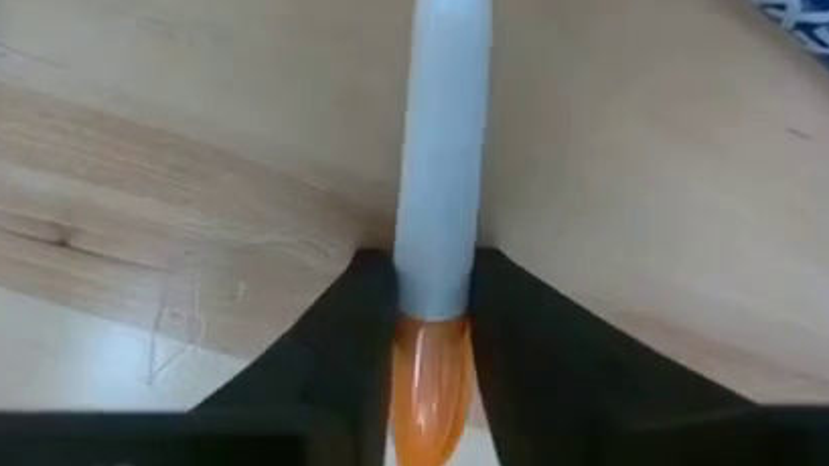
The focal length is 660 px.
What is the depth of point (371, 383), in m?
0.068
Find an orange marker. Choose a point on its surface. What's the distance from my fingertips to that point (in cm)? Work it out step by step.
Where the fingertips would meet: at (428, 268), depth ≈ 10.9 cm
Orange marker: at (432, 377), depth ≈ 9.6 cm
Forward = object depth − fingertip depth = 9.6 − 10.9 = -1.3 cm
Right of the fingertips ≈ -0.1 cm
Down from the fingertips ≈ 1.4 cm
Total distance = √(forward² + right² + down²) = √((-1.3)² + (-0.1)² + 1.4²) = 1.9 cm
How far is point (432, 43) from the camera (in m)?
0.080
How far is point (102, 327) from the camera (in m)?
0.102
